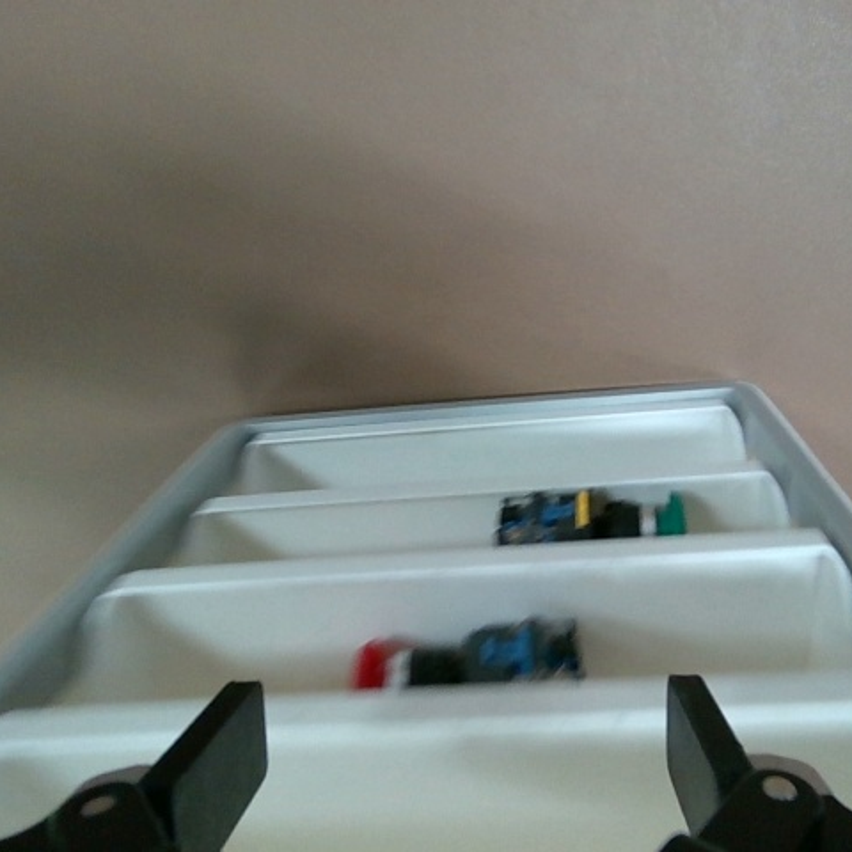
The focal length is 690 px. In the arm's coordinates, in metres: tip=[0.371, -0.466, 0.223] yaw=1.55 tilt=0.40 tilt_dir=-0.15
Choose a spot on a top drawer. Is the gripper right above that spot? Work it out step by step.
Top drawer: pixel (473, 753)
Going straight down, the gripper lands at: (515, 353)
Offset right in the image ≈ 0.000 m
Offset up in the image ≈ -0.017 m
Image right, in the arm's axes = (cos(yaw), sin(yaw)) = (cos(1.55), sin(1.55)) = (0.021, 1.000)
Image up, in the arm's axes = (-sin(yaw), cos(yaw)) = (-1.000, 0.021)
Move = offset right * image right + offset up * image up = 0.000 * (0.021, 1.000) + (-0.017) * (-1.000, 0.021) = (0.017, 0.000) m
Goal = tip + move = (0.371, -0.466) + (0.017, 0.000) = (0.388, -0.466) m
Length of the move = sqrt(0.017^2 + 0.000^2) = 0.017 m
Lined up (within 0.02 m)? 0.017 < 0.02, so yes
